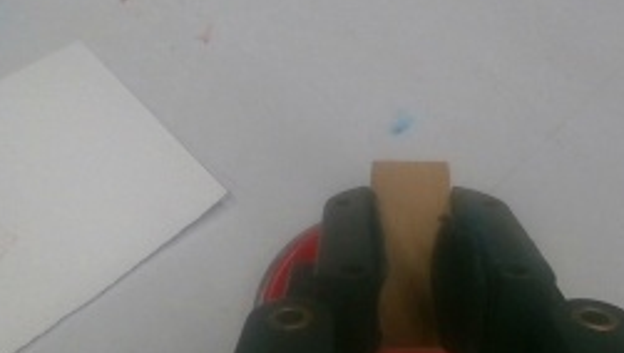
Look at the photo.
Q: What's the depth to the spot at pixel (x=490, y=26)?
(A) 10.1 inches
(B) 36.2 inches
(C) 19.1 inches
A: (A) 10.1 inches
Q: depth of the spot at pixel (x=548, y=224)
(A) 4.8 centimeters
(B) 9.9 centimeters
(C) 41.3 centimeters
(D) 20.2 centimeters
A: (D) 20.2 centimeters
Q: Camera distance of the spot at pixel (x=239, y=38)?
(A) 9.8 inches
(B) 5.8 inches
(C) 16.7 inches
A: (A) 9.8 inches
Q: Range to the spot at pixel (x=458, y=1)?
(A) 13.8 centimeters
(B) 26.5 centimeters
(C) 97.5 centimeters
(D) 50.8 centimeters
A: (B) 26.5 centimeters
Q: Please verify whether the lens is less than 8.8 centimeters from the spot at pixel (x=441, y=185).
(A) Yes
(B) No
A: (B) No
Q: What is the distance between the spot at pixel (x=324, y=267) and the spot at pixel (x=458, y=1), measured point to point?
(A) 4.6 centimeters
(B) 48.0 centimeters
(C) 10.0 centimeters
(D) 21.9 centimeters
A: (D) 21.9 centimeters
